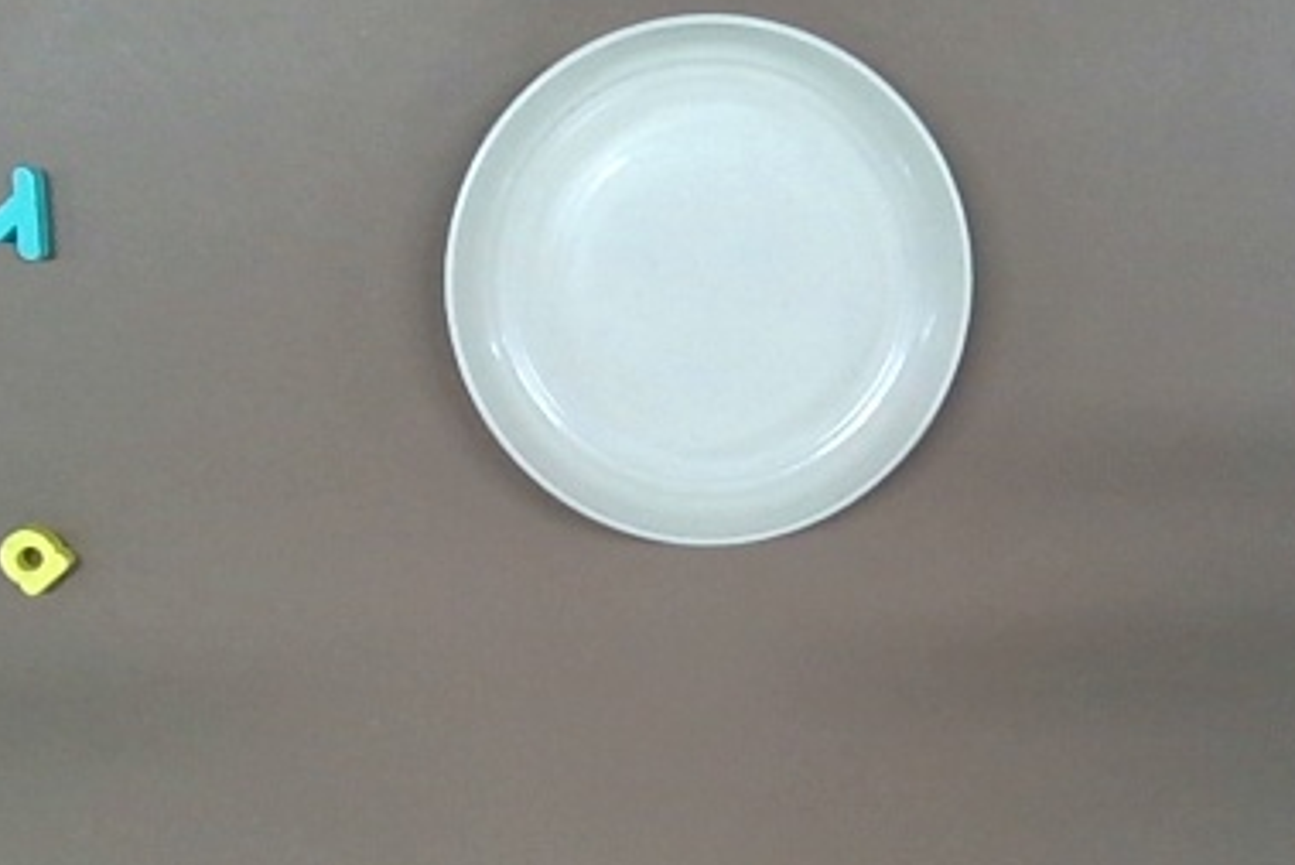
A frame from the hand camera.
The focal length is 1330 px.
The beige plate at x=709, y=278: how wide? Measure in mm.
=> around 199 millimetres
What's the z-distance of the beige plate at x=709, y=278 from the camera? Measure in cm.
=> around 51.8 centimetres
